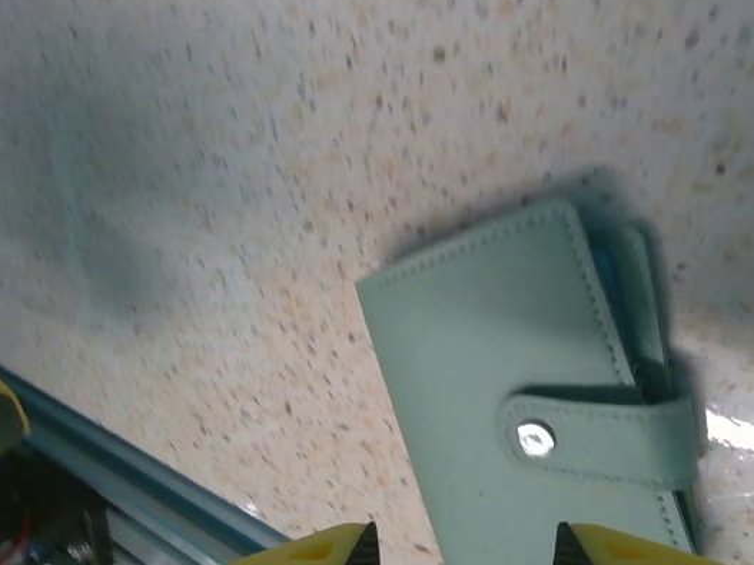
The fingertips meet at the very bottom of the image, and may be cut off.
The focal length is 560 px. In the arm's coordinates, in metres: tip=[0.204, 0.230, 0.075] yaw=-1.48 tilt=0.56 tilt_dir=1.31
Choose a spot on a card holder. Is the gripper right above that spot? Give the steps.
Card holder: pixel (544, 408)
Going straight down, the gripper lands at: (573, 434)
Error right in the picture ≈ -0.008 m
Error up in the picture ≈ 0.006 m
Picture right, in the arm's axes = (cos(yaw), sin(yaw)) = (cos(-1.48), sin(-1.48)) = (0.091, -0.996)
Picture up, in the arm's axes = (-sin(yaw), cos(yaw)) = (0.996, 0.091)
Move = error right × picture right + error up × picture up = -0.008 × (0.091, -0.996) + 0.006 × (0.996, 0.091) = (0.005, 0.009) m
Target = tip + move = (0.204, 0.230) + (0.005, 0.009) = (0.209, 0.239) m
Distance to move = √(0.005² + 0.009²) = 0.010 m
Lined up (within 0.02 m)? 0.010 < 0.02, so yes
